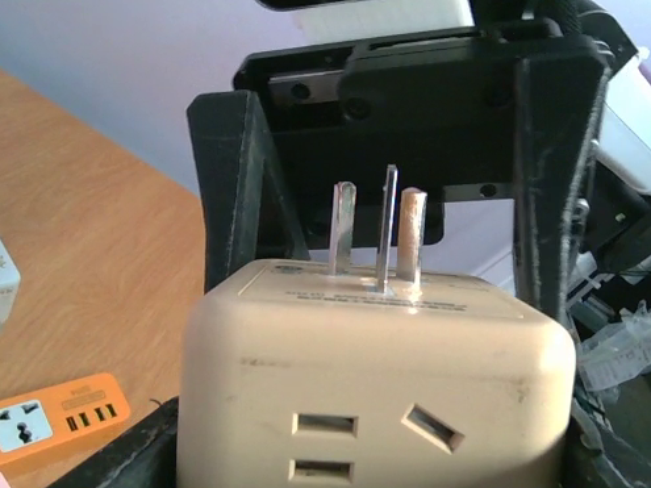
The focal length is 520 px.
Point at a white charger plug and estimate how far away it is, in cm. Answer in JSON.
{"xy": [372, 412], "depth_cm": 6.6}
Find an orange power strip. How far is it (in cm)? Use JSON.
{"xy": [13, 436], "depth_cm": 36.7}
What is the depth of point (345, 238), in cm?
9.8
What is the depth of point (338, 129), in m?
0.155
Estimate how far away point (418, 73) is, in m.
0.138
